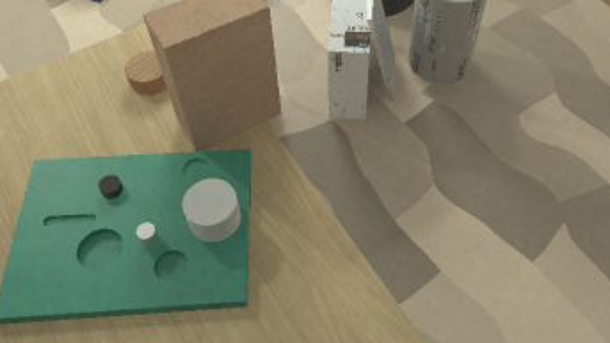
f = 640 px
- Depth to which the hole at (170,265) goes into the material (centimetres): 0.7 cm
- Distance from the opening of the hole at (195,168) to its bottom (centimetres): 0.4 cm
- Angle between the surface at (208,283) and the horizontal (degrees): 0 deg
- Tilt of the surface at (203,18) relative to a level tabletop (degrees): 0 deg
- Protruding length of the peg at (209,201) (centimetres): 3.0 cm
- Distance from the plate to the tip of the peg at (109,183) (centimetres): 1.0 cm
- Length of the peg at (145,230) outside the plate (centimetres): 1.7 cm
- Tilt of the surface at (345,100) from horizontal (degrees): 90 deg
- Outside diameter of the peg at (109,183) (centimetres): 1.8 cm
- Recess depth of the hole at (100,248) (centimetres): 0.8 cm
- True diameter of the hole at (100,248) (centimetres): 3.7 cm
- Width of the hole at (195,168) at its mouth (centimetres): 2.3 cm
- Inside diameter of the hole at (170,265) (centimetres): 2.7 cm
